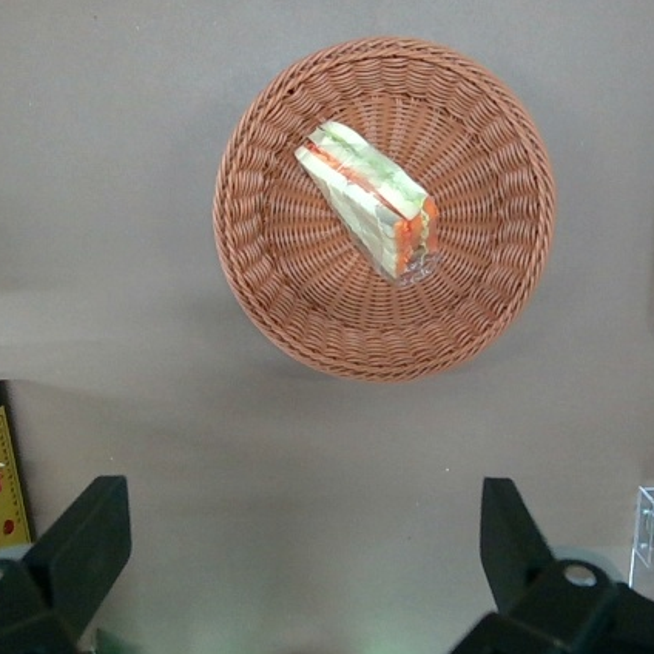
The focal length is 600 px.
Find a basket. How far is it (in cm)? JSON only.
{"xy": [489, 210], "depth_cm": 55.4}
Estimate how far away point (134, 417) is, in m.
0.609
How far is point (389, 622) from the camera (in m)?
0.664
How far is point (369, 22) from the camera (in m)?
0.529
